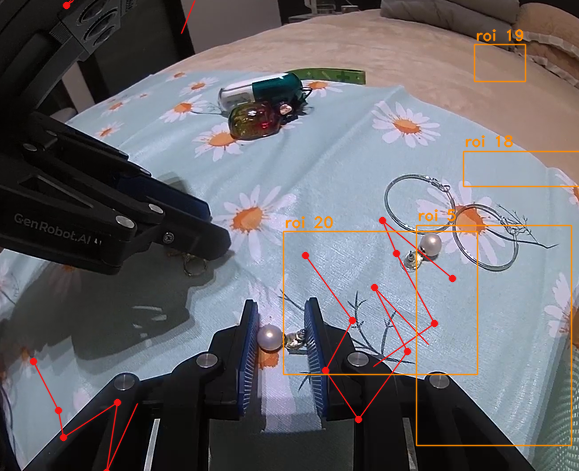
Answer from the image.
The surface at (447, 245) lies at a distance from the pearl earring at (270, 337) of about 0.10 m.
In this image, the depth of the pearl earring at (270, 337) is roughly 0.11 m.
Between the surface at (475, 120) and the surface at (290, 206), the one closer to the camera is the surface at (290, 206).
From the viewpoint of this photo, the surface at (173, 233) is 0.11 m away.
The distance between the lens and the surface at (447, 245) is 0.13 m.
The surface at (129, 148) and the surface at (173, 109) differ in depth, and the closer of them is the surface at (129, 148).
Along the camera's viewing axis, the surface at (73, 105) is 0.97 m out.
